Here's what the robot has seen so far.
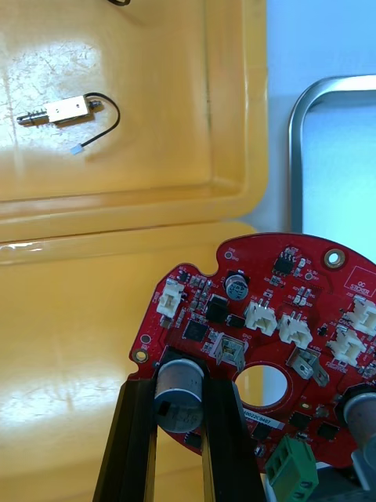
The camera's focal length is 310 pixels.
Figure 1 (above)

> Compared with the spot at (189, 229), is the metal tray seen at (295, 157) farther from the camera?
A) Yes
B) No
A)
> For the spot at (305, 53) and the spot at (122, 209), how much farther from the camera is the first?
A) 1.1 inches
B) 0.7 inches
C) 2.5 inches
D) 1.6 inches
C)
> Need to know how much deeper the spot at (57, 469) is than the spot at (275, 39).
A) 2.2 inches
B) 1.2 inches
A)
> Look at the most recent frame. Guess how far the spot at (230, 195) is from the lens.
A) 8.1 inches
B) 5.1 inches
A)
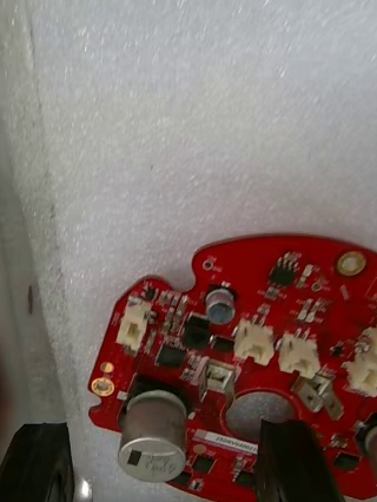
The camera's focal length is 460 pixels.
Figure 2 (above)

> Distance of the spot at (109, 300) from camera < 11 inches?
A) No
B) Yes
B)
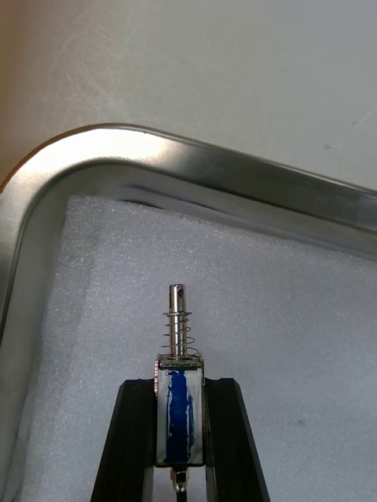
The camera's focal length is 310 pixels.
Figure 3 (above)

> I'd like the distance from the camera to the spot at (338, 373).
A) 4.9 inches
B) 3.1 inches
A)
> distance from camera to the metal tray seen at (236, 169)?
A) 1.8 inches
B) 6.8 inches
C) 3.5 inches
C)
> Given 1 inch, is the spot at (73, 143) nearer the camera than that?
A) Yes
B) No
B)
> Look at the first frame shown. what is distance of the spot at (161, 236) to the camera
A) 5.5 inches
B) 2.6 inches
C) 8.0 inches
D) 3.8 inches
C)
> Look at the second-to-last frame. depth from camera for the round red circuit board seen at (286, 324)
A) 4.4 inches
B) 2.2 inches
A)
